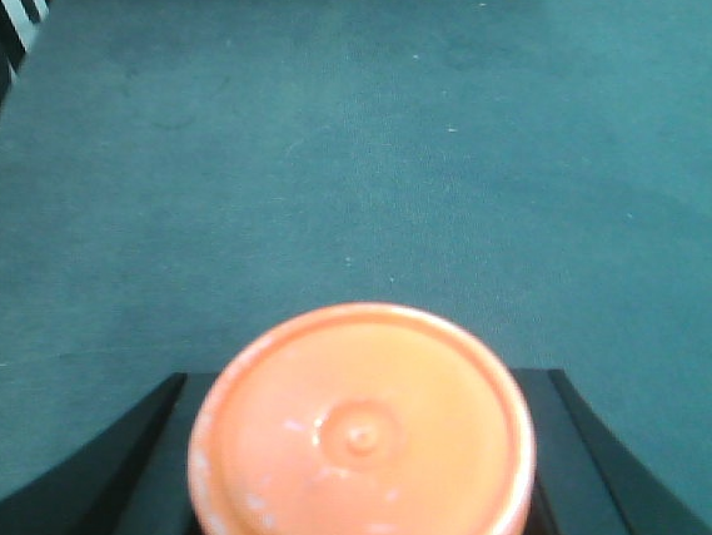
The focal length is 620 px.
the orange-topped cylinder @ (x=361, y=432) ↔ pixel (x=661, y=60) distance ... 26.9 inches
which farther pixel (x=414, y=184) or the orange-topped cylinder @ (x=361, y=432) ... pixel (x=414, y=184)
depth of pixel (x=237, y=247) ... 19.5 inches
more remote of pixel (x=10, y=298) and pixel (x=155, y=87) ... pixel (x=155, y=87)
